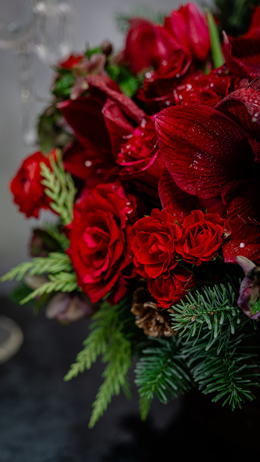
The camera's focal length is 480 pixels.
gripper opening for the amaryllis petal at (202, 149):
6.2 centimetres
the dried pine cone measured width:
2.5 centimetres
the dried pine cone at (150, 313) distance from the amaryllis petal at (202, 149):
11.0 centimetres
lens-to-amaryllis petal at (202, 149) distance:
28.2 centimetres
